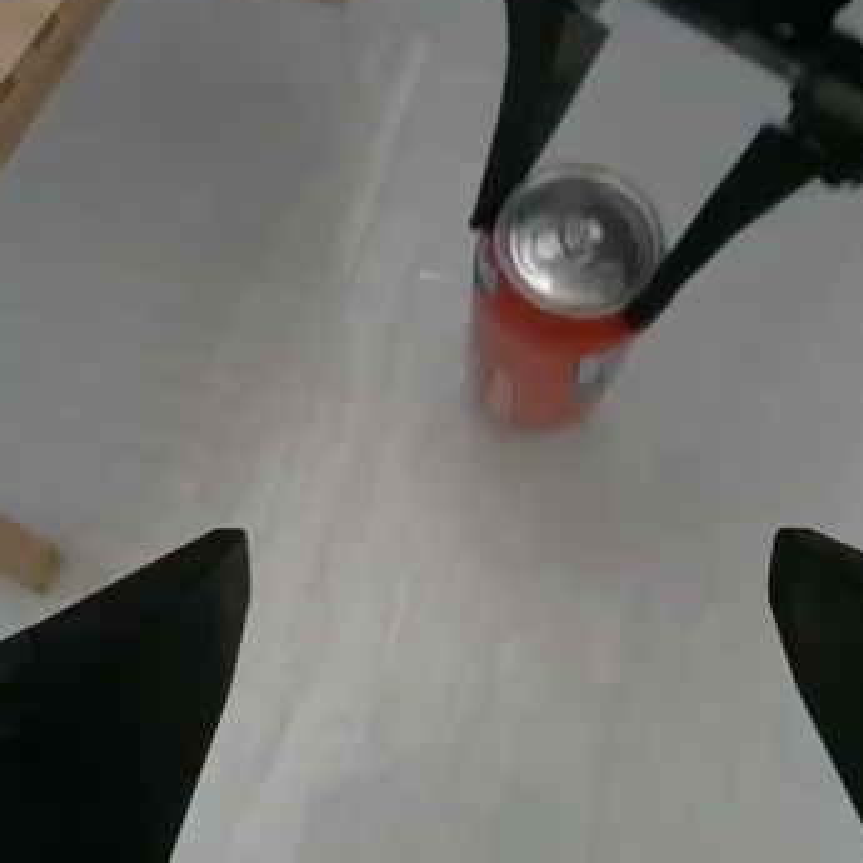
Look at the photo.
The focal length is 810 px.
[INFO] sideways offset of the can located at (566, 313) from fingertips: 1.4 inches right.
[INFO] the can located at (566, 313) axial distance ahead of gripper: 6.6 inches.
